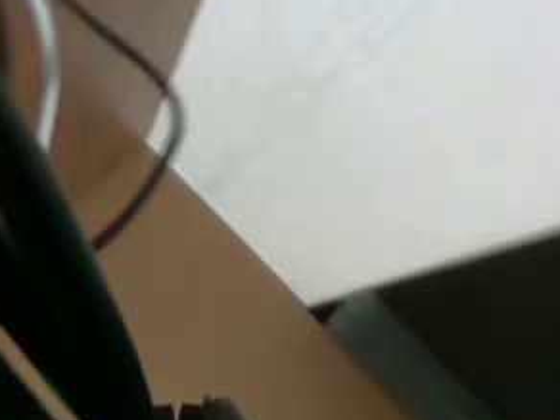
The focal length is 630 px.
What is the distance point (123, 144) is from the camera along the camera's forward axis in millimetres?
833

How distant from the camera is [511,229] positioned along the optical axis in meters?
0.563

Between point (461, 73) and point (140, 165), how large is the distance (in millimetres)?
568

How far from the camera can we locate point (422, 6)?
458 mm

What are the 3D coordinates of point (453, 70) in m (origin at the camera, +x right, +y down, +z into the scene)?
(0.123, -0.102, 0.481)

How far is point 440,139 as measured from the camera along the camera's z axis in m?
0.539

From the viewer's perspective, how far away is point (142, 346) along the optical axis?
0.858 metres

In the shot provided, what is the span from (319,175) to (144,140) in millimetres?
340

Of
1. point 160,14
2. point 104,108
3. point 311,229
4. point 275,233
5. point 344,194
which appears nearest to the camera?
point 160,14

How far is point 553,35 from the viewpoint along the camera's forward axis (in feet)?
1.356

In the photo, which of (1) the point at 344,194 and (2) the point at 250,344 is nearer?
(1) the point at 344,194

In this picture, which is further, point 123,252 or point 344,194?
point 123,252

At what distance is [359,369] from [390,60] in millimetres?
566

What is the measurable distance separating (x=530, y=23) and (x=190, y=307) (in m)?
0.613

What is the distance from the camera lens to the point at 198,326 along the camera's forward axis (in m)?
0.892

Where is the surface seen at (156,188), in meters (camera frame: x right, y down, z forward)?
(-0.189, -0.032, 0.928)

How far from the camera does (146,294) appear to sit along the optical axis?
34.63 inches

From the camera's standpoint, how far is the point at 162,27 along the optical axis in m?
0.576

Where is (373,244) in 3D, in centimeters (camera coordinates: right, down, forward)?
(10.0, 3.9, 72.7)

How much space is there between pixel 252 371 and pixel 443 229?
0.401 meters

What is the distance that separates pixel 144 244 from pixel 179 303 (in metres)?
0.100

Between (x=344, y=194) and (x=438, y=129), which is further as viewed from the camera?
(x=344, y=194)

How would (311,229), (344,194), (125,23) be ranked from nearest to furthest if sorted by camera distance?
(125,23), (344,194), (311,229)
